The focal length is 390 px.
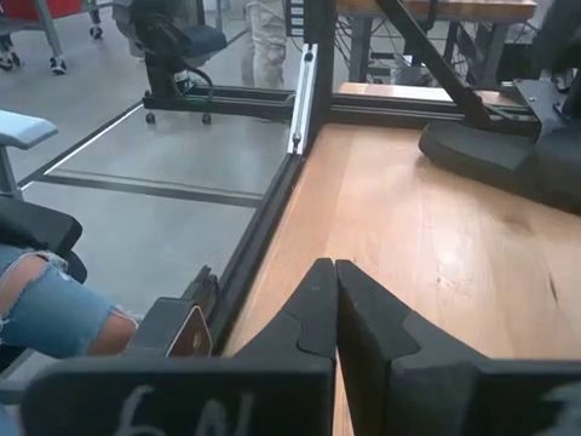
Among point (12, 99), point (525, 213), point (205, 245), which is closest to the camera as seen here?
point (525, 213)

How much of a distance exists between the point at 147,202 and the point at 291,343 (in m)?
1.964

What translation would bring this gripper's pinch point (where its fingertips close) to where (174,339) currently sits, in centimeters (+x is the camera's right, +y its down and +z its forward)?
(-7.5, 4.7, 10.3)

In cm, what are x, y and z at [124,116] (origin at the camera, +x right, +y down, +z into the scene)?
(-115.7, -70.4, 273.5)

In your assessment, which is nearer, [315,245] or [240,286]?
[240,286]

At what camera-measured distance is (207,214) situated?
5.915 ft

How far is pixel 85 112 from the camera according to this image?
9.095 feet

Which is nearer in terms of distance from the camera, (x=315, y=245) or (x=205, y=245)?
(x=315, y=245)

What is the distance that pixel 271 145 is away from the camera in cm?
235.6

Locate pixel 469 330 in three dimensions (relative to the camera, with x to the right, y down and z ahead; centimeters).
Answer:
(12.9, 8.1, 27.9)

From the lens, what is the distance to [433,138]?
46.0 cm

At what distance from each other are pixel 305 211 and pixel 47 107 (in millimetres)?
3147

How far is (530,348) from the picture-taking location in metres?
0.264

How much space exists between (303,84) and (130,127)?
243.9 cm

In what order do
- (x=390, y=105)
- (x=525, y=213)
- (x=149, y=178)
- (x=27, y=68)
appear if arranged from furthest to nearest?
(x=27, y=68) → (x=149, y=178) → (x=390, y=105) → (x=525, y=213)

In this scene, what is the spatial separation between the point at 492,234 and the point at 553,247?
5.2cm

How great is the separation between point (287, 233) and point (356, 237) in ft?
0.216

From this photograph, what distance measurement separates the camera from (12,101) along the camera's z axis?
2.971 m

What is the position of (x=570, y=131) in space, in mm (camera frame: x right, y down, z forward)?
(288, -89, 392)

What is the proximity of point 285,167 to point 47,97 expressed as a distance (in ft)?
10.768

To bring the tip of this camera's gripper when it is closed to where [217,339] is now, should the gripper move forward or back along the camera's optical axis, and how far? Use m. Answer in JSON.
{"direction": "forward", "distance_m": 0.164}

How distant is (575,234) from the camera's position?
0.356 m

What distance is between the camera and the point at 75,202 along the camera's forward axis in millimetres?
1923

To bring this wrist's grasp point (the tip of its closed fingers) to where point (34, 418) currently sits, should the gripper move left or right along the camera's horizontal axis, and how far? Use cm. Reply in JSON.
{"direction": "left", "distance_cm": 3.6}

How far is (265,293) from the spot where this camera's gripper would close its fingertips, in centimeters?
21.3

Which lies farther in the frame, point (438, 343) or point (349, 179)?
point (349, 179)

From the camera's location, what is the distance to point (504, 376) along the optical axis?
35 mm
